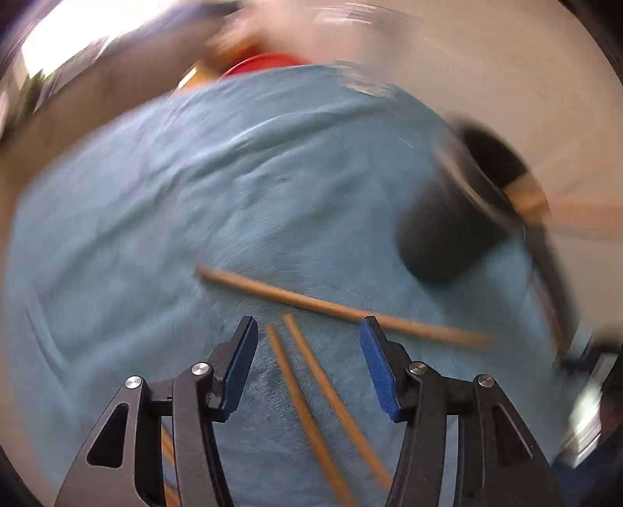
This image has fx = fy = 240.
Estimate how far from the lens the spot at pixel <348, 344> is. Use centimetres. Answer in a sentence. The distance between the lens and the spot at pixel <348, 344> is 14.5 centimetres.
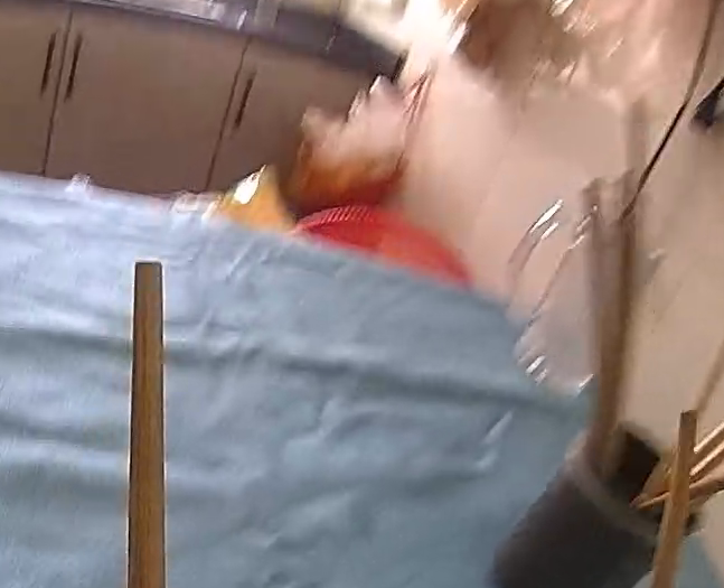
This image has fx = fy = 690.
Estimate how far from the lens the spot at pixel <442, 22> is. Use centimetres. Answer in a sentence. The distance between the lens and the spot at pixel <442, 22> is 136.1 centimetres.
